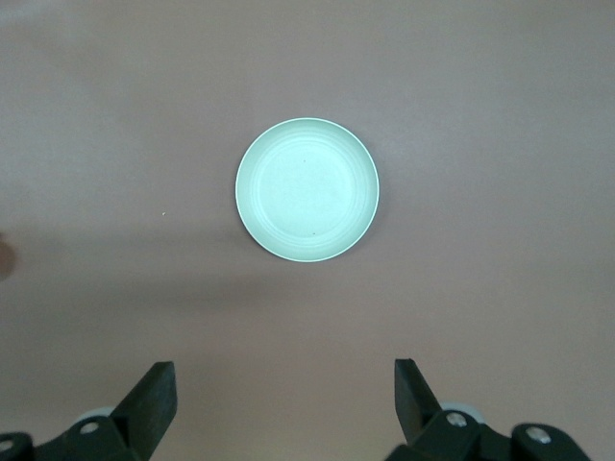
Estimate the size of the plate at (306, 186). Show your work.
True size ≈ 22.5 cm
Edges: (307, 118), (307, 261)
Size in the image = 261 − 118 = 143 px
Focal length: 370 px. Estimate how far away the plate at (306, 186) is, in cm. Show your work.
Distance = focal length × true size / size in the image = 370 × 22.5 / 143 = 58.2 cm
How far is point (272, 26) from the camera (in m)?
0.567
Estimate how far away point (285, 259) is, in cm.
61.8
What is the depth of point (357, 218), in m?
0.598
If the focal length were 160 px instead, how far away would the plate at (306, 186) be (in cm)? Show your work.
Distance = focal length × true size / size in the image = 160 × 22.5 / 143 = 25.2 cm
